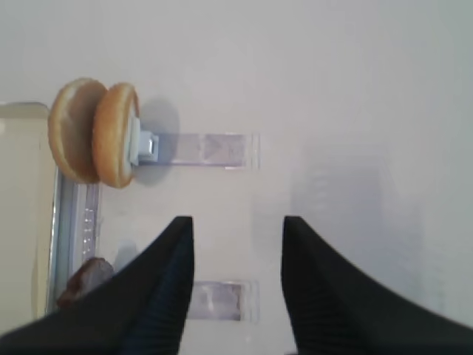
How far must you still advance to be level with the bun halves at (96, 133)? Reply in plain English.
174 mm along the approach axis.
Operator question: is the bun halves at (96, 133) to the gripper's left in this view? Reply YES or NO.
YES.
